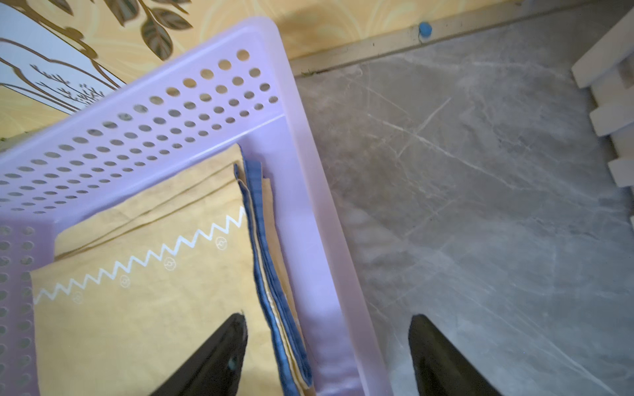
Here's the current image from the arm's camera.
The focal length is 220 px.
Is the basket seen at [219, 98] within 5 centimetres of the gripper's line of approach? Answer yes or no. No
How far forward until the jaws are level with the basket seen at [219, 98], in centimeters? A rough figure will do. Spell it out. Thirteen centimetres
